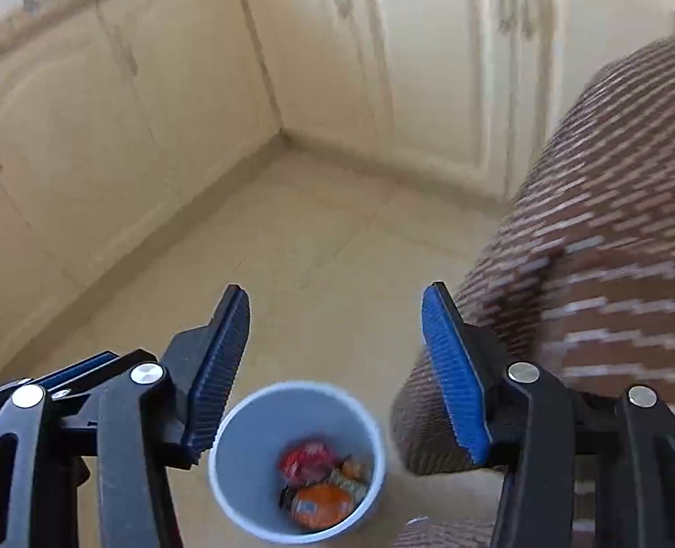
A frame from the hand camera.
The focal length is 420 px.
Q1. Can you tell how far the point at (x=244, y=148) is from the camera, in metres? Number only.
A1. 1.303

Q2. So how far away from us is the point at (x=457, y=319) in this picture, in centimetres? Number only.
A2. 10.0

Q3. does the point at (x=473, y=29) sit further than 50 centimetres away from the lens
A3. Yes.

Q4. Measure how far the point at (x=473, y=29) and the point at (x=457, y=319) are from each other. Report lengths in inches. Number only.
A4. 31.8

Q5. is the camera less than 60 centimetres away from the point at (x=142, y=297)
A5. No.

